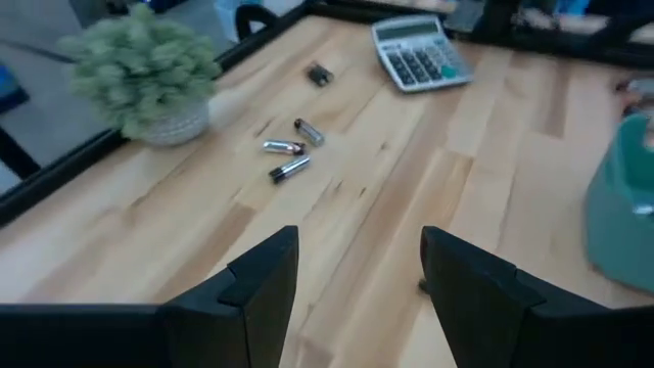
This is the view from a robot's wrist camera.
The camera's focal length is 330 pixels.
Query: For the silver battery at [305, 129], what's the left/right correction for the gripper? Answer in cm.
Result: 4.3 centimeters left.
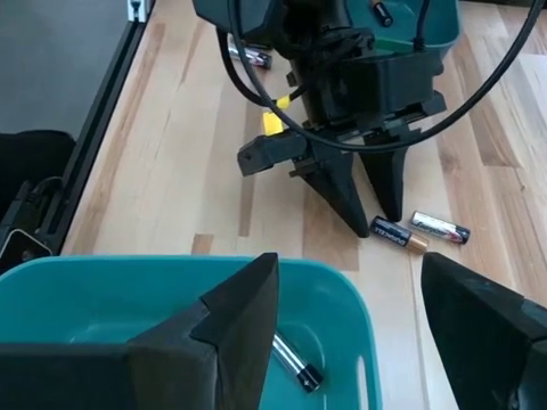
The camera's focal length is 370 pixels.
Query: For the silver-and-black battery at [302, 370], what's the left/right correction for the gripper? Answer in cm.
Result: 1.9 centimeters left.
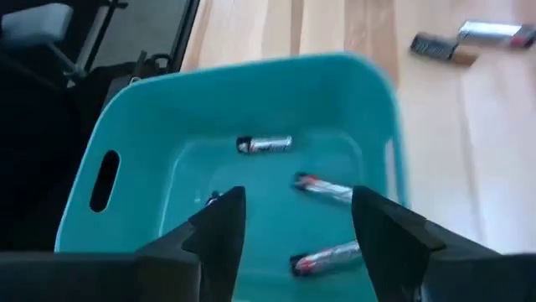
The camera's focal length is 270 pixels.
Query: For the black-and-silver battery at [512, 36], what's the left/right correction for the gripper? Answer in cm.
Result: 16.9 centimeters right.
